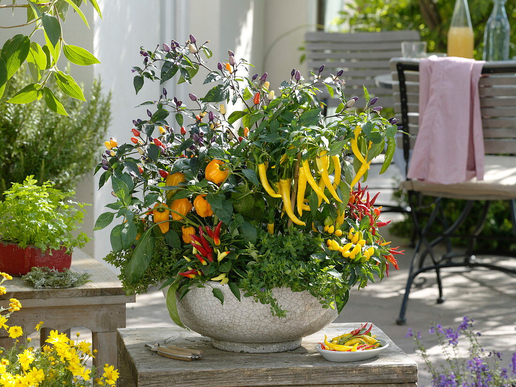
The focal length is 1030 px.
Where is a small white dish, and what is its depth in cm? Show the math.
Pixel: (351, 354)
Edge pixels: (322, 356), (388, 346)
Size in pixels = √((388 − 322)² + (356 − 346)²) = 67 px
True size ≈ 15.2 cm
Depth = focal length × true size / size in pixels = 1030 × 15.2 / 67 = 233.7 cm
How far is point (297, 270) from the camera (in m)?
2.276
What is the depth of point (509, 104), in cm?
438.5
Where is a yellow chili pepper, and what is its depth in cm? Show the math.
Pixel: (300, 190)
Edge pixels: (299, 215), (302, 168)
Size in pixels = √((302 − 299)² + (215 − 168)²) = 47 px
True size ≈ 10.6 cm
Depth = focal length × true size / size in pixels = 1030 × 10.6 / 47 = 232.3 cm
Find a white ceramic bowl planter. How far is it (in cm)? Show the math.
Pixel: (253, 319)
Edge pixels: (178, 313), (330, 323)
Size in pixels = √((330 − 178)² + (323 − 313)²) = 152 px
True size ≈ 34.9 cm
Depth = focal length × true size / size in pixels = 1030 × 34.9 / 152 = 236.5 cm
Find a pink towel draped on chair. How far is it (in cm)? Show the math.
Pixel: (448, 122)
Edge pixels: (446, 183), (451, 57)
Size in pixels = √((451 − 446)² + (183 − 57)²) = 126 px
True size ≈ 53.6 cm
Depth = focal length × true size / size in pixels = 1030 × 53.6 / 126 = 438.2 cm
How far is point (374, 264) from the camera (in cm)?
239.1
